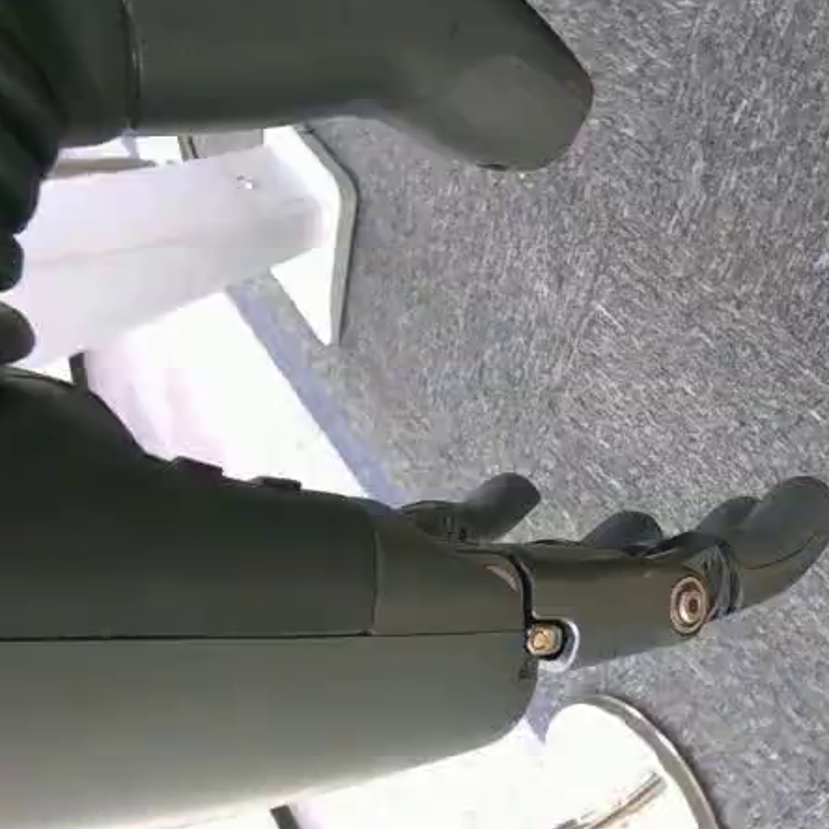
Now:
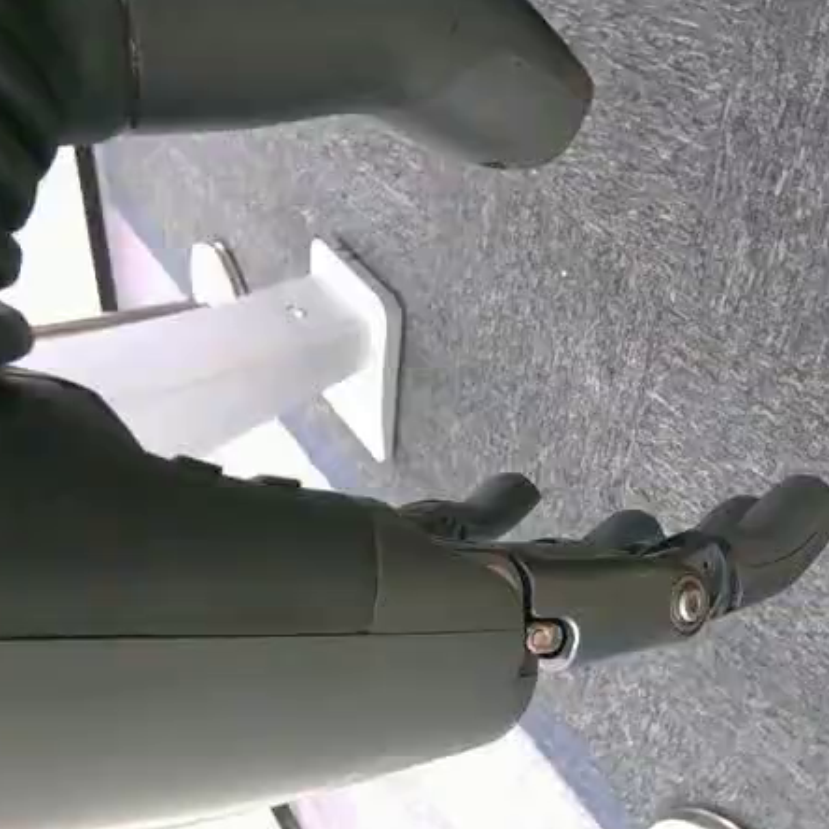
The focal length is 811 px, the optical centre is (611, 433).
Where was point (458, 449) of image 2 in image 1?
[405, 339]
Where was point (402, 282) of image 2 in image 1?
[358, 164]
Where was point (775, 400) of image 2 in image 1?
[713, 325]
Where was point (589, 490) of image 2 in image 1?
[530, 392]
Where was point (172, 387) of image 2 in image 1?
[114, 250]
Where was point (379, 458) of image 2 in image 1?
[326, 341]
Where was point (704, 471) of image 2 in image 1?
[640, 386]
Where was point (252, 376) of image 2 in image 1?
[198, 246]
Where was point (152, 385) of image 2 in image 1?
[92, 246]
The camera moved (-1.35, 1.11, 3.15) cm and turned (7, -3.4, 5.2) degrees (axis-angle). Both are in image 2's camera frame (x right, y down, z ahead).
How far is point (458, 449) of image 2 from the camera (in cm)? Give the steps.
In image 1: (405, 339)
Lens distortion: small
Without the rotation = (405, 339) rotated by (-7, 3.4, -5.2) degrees = (453, 455)
Disparity in y = 455 - 449 = 6 px, too small to triangulate
Depth ≈ 124.7 cm
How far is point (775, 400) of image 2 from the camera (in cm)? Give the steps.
In image 1: (713, 325)
Lens distortion: small
Without the rotation = (713, 325) rotated by (-7, 3.4, -5.2) degrees = (755, 413)
Disparity in x = 755 - 775 = -20 px
Pixels from centre = 755 - 611 = 144 px
Depth = (focal length × move right - pixels from centre × move ahead) / disparity = (811 × (-1.35) - 144 × 3.15) / (-20) = (-1094.85 - 453.6) / (-20) = -1548.45 / (-20) = 77.4 cm
